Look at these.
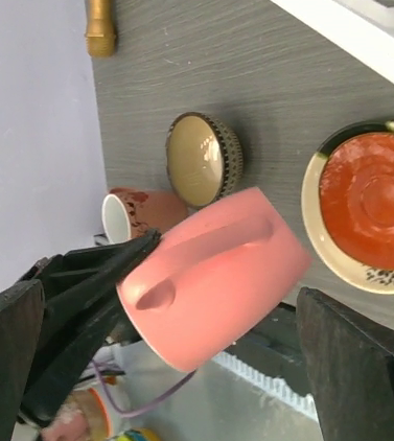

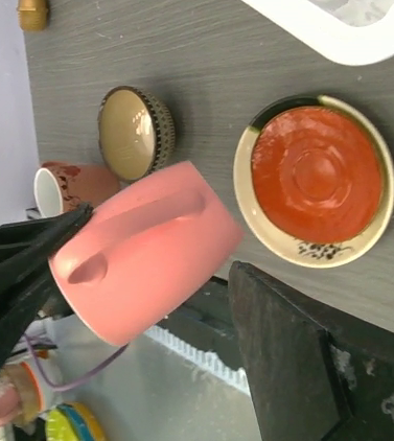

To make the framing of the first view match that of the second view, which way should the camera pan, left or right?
right
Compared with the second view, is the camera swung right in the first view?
no
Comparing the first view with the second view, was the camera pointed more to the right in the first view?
no
